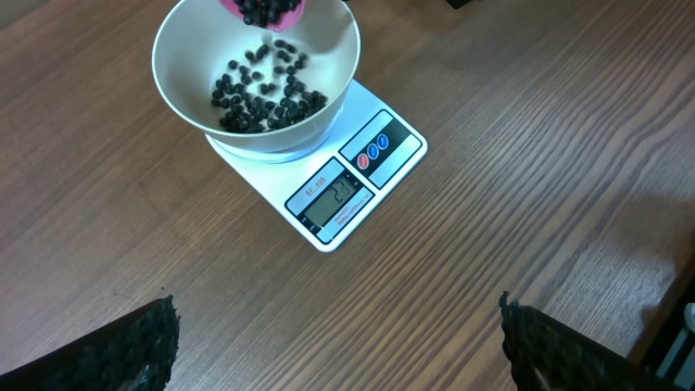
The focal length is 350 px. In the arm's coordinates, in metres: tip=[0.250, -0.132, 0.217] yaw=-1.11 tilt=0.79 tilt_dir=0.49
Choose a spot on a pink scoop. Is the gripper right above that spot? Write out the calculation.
Pink scoop: pixel (290, 17)
Where the gripper would land: (353, 319)
Error right in the picture ≈ -0.047 m
Error up in the picture ≈ 0.213 m
Picture right, in the arm's axes = (cos(yaw), sin(yaw)) = (cos(-1.11), sin(-1.11)) = (0.445, -0.896)
Picture up, in the arm's axes = (-sin(yaw), cos(yaw)) = (0.896, 0.445)
Move = error right × picture right + error up × picture up = -0.047 × (0.445, -0.896) + 0.213 × (0.896, 0.445) = (0.170, 0.137) m
Goal = tip + move = (0.250, -0.132) + (0.170, 0.137) = (0.420, 0.005) m
Distance to move = √(0.170² + 0.137²) = 0.218 m
Lined up (within 0.02 m)? 0.218 ≥ 0.02, so no
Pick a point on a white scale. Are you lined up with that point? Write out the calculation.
White scale: pixel (324, 180)
Where the gripper would land: (353, 319)
Error right in the picture ≈ -0.027 m
Error up in the picture ≈ 0.123 m
Picture right, in the arm's axes = (cos(yaw), sin(yaw)) = (cos(-1.11), sin(-1.11)) = (0.445, -0.896)
Picture up, in the arm's axes = (-sin(yaw), cos(yaw)) = (0.896, 0.445)
Move = error right × picture right + error up × picture up = -0.027 × (0.445, -0.896) + 0.123 × (0.896, 0.445) = (0.098, 0.079) m
Goal = tip + move = (0.250, -0.132) + (0.098, 0.079) = (0.348, -0.053) m
Distance to move = √(0.098² + 0.079²) = 0.126 m
Lined up (within 0.02 m)? 0.126 ≥ 0.02, so no
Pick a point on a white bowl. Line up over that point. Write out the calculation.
White bowl: pixel (206, 38)
Where the gripper would land: (353, 319)
Error right in the picture ≈ -0.135 m
Error up in the picture ≈ 0.241 m
Picture right, in the arm's axes = (cos(yaw), sin(yaw)) = (cos(-1.11), sin(-1.11)) = (0.445, -0.896)
Picture up, in the arm's axes = (-sin(yaw), cos(yaw)) = (0.896, 0.445)
Move = error right × picture right + error up × picture up = -0.135 × (0.445, -0.896) + 0.241 × (0.896, 0.445) = (0.156, 0.228) m
Goal = tip + move = (0.250, -0.132) + (0.156, 0.228) = (0.406, 0.096) m
Distance to move = √(0.156² + 0.228²) = 0.276 m
Lined up before the move (within 0.02 m)? 0.276 ≥ 0.02, so no
